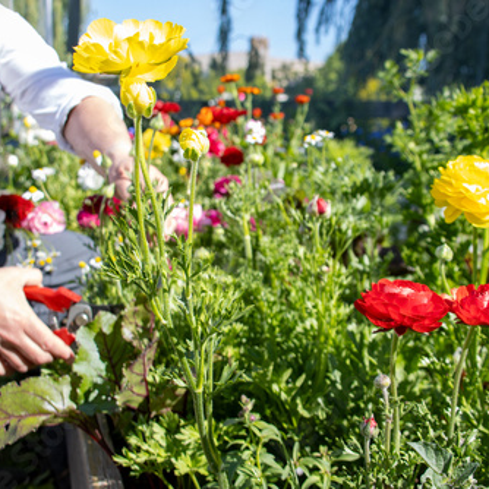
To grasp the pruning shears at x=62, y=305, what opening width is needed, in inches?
about 2.2 in
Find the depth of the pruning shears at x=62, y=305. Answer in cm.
about 93.6 cm
